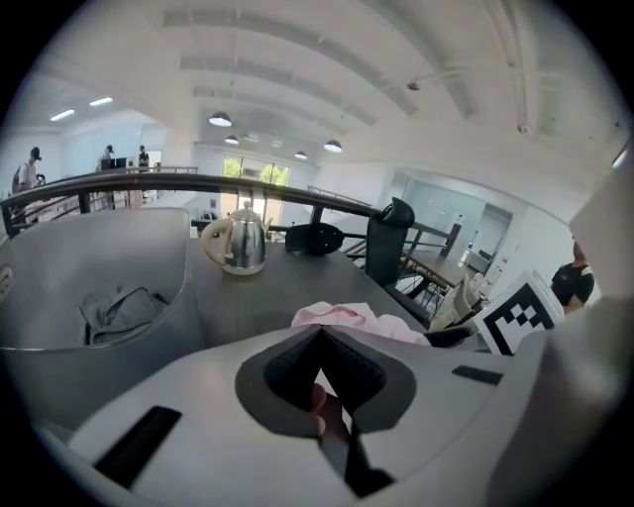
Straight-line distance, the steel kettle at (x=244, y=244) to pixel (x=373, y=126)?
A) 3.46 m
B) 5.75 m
B
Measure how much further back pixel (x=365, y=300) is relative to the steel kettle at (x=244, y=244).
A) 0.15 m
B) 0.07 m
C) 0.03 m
B
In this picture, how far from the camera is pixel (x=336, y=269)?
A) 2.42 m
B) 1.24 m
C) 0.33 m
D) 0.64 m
D
